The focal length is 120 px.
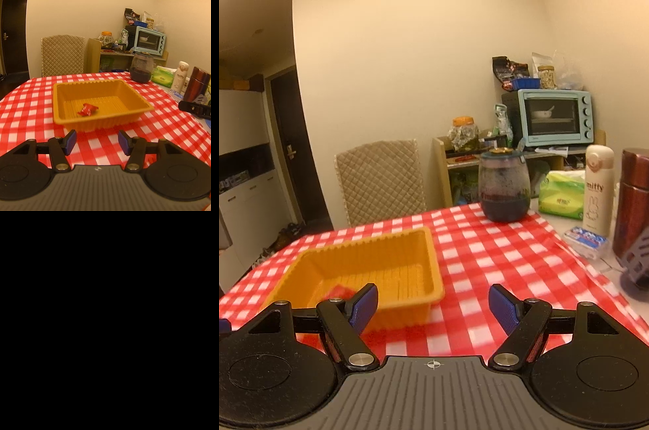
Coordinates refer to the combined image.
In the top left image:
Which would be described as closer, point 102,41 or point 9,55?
point 102,41

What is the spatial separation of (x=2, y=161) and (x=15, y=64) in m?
3.305

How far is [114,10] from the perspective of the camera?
1144 millimetres

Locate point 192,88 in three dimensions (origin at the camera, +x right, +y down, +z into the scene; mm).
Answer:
(450, -83, 499)

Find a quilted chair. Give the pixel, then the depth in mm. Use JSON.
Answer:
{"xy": [62, 55], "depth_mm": 1060}

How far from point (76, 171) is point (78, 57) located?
1.229 m

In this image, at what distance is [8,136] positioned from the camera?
251mm

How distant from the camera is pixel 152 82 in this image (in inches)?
26.99

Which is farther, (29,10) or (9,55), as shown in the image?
(9,55)

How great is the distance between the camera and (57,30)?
3.533ft

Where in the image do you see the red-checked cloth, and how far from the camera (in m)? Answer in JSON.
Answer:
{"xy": [19, 113], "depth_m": 0.337}

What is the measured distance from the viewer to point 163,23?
116.2cm

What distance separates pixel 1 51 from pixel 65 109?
313.3cm

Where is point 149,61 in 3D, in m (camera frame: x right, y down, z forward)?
(0.241, -0.236, 0.595)

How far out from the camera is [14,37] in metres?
1.912

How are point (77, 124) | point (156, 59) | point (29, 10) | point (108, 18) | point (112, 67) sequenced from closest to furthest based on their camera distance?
point (77, 124) < point (29, 10) < point (108, 18) < point (156, 59) < point (112, 67)

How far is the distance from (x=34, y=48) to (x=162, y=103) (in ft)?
4.479

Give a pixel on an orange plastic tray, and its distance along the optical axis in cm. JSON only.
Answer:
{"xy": [109, 123], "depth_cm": 33.2}

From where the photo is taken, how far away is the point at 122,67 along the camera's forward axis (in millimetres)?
1592

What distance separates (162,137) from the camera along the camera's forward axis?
337mm
